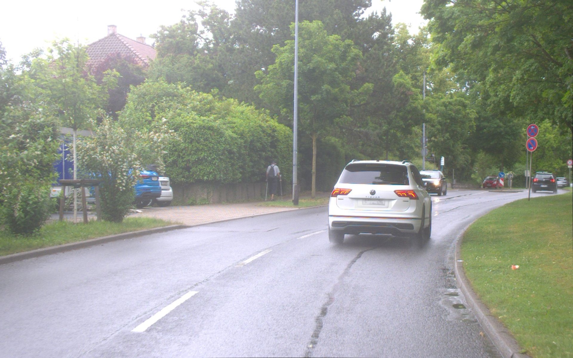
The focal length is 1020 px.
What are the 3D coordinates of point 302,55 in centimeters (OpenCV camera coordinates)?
(71, -483, 4130)

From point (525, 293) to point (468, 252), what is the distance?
6.03 m

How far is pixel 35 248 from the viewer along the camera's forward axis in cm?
1659

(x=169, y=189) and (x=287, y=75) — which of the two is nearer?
(x=169, y=189)

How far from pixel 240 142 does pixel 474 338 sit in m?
29.4

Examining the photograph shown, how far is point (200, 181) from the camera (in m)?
37.7

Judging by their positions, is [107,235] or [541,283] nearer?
[541,283]

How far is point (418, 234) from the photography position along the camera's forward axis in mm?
18361

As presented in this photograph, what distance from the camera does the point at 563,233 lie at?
2044cm

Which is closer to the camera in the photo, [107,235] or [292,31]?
[107,235]

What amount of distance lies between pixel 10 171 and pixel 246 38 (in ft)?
137

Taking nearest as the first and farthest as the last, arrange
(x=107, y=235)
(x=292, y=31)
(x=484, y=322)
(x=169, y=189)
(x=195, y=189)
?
(x=484, y=322) < (x=107, y=235) < (x=169, y=189) < (x=195, y=189) < (x=292, y=31)

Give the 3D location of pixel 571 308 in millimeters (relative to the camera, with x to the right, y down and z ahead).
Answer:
(2922, 1347, 10416)

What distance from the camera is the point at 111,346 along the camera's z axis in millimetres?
8343

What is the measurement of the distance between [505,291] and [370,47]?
39682 mm

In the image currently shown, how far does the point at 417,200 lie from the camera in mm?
18523

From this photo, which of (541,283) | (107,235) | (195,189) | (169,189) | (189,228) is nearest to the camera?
(541,283)

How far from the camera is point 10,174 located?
1493 centimetres

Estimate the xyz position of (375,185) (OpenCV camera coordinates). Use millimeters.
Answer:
(1654, 187, 18553)

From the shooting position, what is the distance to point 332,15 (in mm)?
49452

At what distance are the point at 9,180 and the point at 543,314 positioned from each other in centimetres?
832

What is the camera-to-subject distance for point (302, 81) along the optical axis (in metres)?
41.9

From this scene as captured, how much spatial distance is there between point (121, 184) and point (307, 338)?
1469cm
